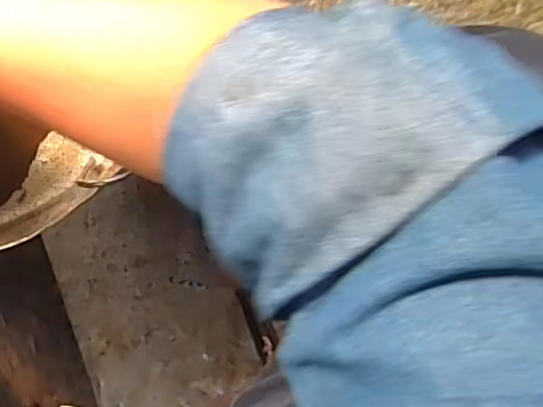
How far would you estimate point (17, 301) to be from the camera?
75.8 centimetres

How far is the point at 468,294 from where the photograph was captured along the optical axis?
160mm

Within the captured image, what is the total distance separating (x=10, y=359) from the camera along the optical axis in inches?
30.68

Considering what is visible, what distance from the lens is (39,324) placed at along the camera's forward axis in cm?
77.2

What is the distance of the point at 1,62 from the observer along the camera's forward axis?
19.0 centimetres

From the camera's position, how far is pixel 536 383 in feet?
0.500

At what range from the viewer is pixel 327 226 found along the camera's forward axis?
17.0 cm

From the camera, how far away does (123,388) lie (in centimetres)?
81.9

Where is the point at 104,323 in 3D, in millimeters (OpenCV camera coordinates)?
(-229, 164, 790)

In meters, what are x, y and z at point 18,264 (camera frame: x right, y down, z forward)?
(-0.337, 0.084, 0.741)

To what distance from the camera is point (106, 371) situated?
31.67 inches
